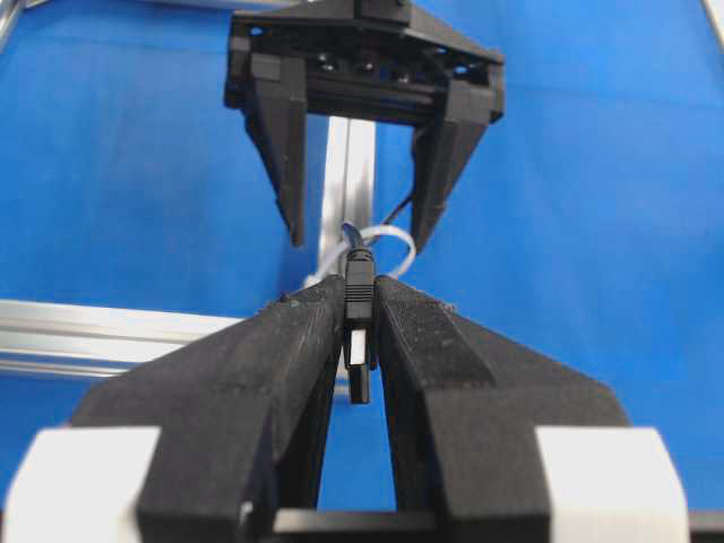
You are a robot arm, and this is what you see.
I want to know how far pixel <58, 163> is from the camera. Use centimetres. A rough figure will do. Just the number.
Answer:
46
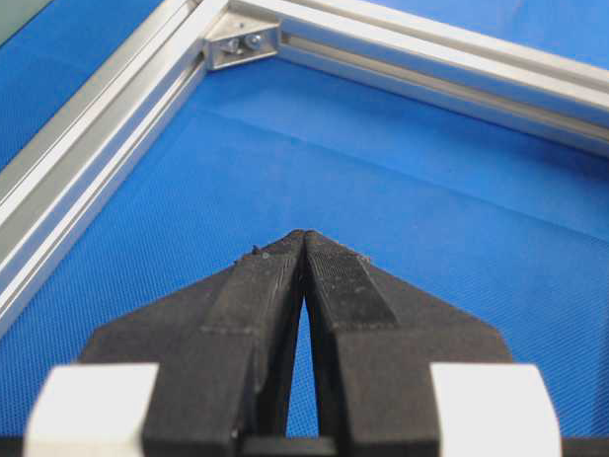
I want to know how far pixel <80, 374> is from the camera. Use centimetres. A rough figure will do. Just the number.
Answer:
7
